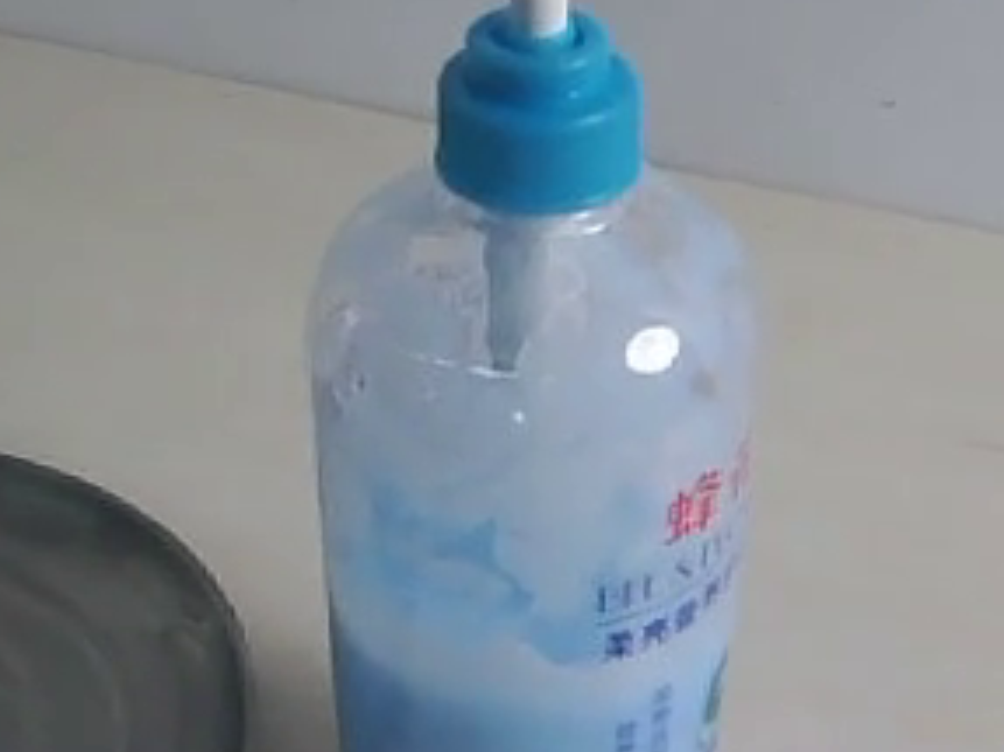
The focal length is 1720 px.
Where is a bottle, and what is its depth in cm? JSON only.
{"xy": [533, 316], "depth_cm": 29.9}
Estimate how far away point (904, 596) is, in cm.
51.8
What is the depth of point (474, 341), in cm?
30.1
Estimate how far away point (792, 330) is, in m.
0.620
